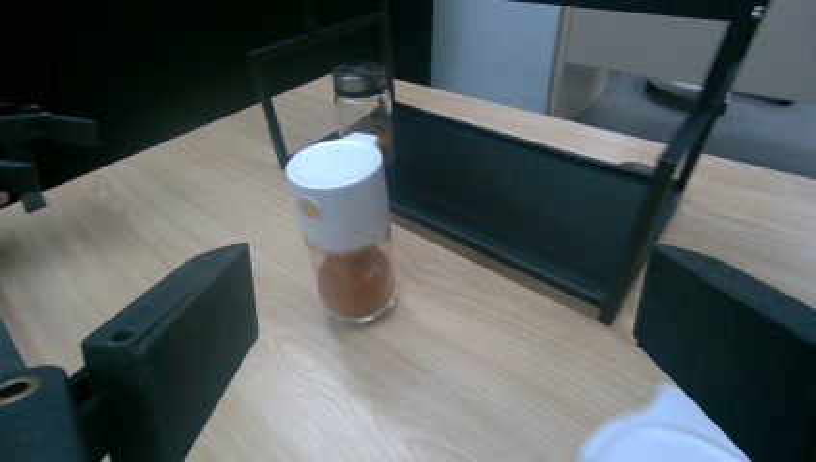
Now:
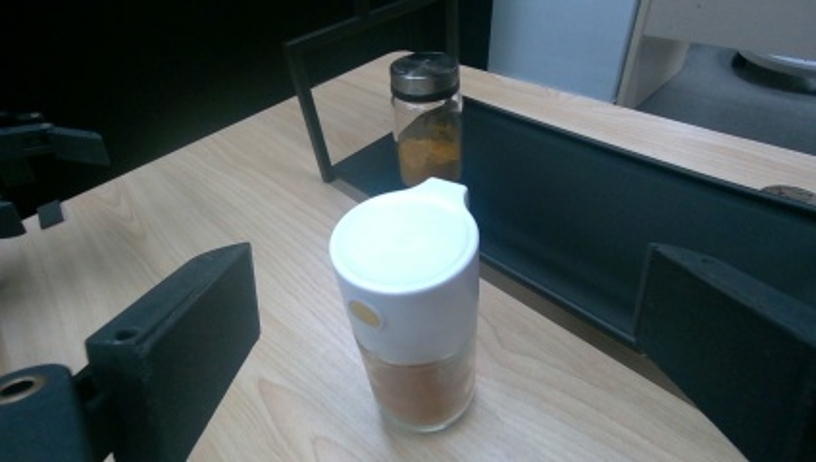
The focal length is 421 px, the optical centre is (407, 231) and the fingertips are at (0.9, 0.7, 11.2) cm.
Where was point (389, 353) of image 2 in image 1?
[327, 242]
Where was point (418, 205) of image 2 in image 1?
[344, 146]
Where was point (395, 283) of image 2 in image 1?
[329, 183]
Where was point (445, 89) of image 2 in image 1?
[375, 87]
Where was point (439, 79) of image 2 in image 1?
[370, 80]
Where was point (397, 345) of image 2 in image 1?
[332, 234]
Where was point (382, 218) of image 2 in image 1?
[320, 154]
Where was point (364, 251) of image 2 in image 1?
[308, 168]
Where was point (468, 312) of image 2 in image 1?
[384, 210]
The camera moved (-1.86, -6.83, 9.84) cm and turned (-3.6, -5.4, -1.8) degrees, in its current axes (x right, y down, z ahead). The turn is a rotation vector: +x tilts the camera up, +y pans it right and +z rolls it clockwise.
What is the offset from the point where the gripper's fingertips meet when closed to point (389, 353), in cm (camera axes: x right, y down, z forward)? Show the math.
Match in image 1: (327, 242)
Lens distortion: small
Without the rotation = (327, 242) rotated by (3.6, 5.4, 1.8) degrees = (368, 214)
Disparity in y = 214 - 353 = -139 px
Pixels from centre = 214 - 231 = -17 px
Depth = (focal length × move down - pixels from centre × move ahead) / disparity = (421 × (-6.83) - (-17) × 9.84) / (-139) = (-2875.43 - (-167.28)) / (-139) = -2708.15 / (-139) = 19.5 cm
Right of the camera = (x - centre x) × depth / focal length = (389 - 407) × 19.5 / 421 = -0.8 cm
Down from the camera = (y - centre y) × depth / focal length = (353 - 231) × 19.5 / 421 = 5.7 cm
From the fingertips = (right, down, depth) - fingertips = (-0.8, 5.7, 19.5) - (0.9, 0.7, 11.2) = (-1.7, 5.0, 8.3) cm
Would the fingertips close on that exact spot? no
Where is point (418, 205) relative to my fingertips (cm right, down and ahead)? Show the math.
Match in image 1: (344, 146)
Lens distortion: small
Without the rotation = (344, 146) rotated by (3.6, 5.4, 1.8) degrees = (387, 118)
Disparity in y = 118 - 205 = -87 px
Pixels from centre = 118 - 231 = -113 px
Depth = (focal length × move down - pixels from centre × move ahead) / disparity = (421 × (-6.83) - (-113) × 9.84) / (-87) = (-2875.43 - (-1111.92)) / (-87) = -1763.51 / (-87) = 20.3 cm
Right of the camera = (x - centre x) × depth / focal length = (418 - 407) × 20.3 / 421 = 0.5 cm
Down from the camera = (y - centre y) × depth / focal length = (205 - 231) × 20.3 / 421 = -1.3 cm
From the fingertips = (right, down, depth) - fingertips = (0.5, -1.3, 20.3) - (0.9, 0.7, 11.2) = (-0.4, -2.0, 9.1) cm
Would the fingertips close on that exact spot? no
